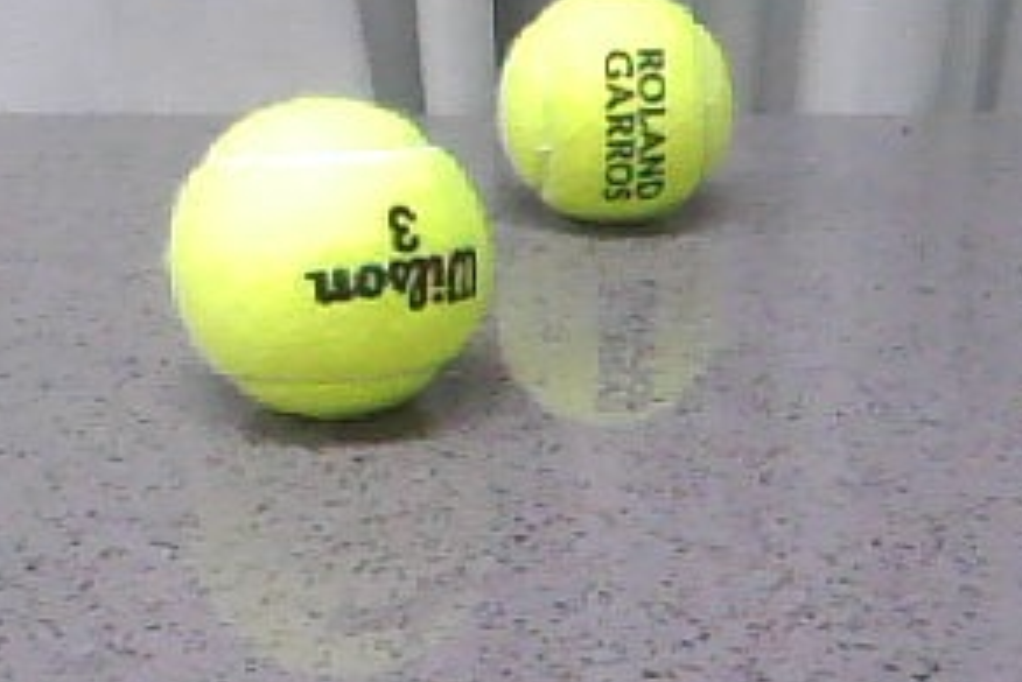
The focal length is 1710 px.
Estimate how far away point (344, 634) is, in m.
0.298
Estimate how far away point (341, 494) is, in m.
0.347
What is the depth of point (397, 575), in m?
0.317
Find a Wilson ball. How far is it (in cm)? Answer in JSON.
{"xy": [334, 260], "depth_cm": 34.2}
